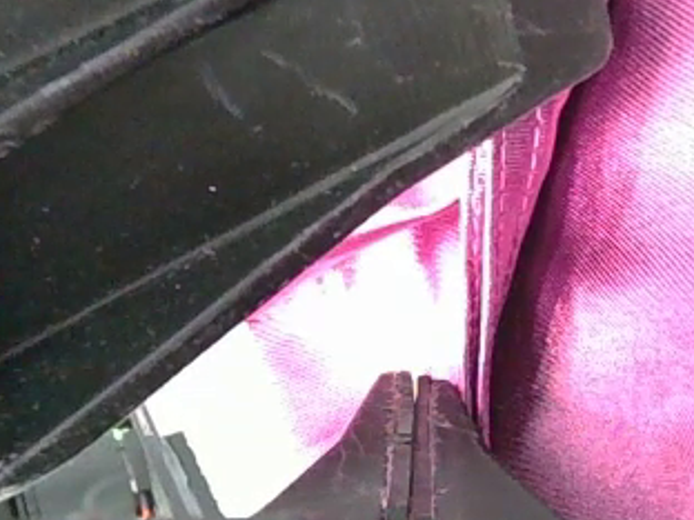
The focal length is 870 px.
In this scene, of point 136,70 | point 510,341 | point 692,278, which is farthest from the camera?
point 510,341

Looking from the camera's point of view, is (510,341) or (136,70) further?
(510,341)

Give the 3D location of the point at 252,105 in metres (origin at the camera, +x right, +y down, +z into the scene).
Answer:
(-0.008, -0.013, 0.075)

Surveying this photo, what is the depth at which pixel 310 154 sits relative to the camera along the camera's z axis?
7.9 centimetres

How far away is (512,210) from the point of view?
0.111 m

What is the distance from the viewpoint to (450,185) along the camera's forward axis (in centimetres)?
12.4

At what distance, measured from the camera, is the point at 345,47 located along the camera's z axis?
7.6 cm

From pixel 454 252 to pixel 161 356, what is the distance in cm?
6.4

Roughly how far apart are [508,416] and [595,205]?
1.65 inches

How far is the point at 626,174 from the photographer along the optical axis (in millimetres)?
102

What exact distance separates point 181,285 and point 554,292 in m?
0.061

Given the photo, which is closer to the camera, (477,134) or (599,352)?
(477,134)

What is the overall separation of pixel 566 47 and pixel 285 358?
11.0 centimetres

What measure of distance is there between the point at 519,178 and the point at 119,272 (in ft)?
0.174

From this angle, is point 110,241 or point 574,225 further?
point 574,225

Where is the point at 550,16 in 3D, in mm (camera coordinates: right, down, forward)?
(20, -24, 84)

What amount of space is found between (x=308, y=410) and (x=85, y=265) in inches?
4.26

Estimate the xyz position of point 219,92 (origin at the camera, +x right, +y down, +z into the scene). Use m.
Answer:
(-0.010, -0.014, 0.073)

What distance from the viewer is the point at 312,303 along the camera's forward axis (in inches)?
6.68

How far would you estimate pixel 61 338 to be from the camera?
0.247 ft

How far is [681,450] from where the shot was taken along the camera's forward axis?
0.340 ft

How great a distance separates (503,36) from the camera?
0.083 m

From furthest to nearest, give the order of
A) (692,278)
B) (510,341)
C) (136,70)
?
(510,341) → (692,278) → (136,70)
